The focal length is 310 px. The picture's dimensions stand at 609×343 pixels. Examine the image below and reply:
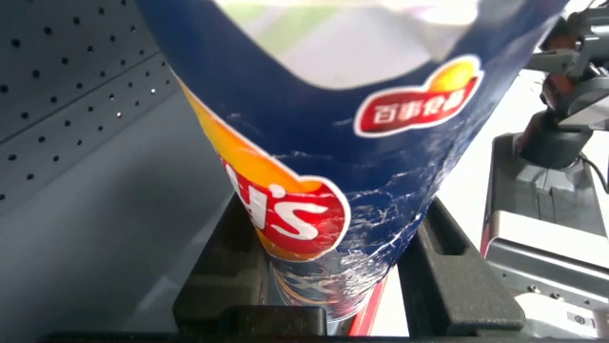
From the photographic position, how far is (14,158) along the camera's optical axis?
253 millimetres

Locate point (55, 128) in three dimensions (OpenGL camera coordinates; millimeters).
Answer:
(-222, 42, -273)

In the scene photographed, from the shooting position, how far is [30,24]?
0.228 metres

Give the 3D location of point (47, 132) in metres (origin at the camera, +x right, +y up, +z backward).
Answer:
(-0.225, 0.037, -0.268)

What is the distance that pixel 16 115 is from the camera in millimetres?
242

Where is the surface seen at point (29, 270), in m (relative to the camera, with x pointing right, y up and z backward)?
(-0.217, -0.075, -0.242)

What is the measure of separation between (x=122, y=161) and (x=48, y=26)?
0.130 meters

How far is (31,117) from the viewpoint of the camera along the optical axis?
25.2cm

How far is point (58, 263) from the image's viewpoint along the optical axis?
0.812ft

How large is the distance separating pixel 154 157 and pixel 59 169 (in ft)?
0.273

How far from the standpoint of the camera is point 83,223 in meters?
0.274

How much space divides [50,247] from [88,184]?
67mm

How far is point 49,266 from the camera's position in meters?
0.246

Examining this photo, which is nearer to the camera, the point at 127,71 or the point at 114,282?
the point at 114,282

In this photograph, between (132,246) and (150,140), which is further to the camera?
(150,140)

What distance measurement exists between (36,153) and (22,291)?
11.3cm

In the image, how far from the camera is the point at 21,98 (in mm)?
240

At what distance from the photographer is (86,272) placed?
24.4cm

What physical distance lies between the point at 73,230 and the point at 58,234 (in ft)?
0.038

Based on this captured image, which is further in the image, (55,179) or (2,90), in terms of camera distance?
(55,179)

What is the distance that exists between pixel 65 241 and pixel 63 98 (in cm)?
12.4
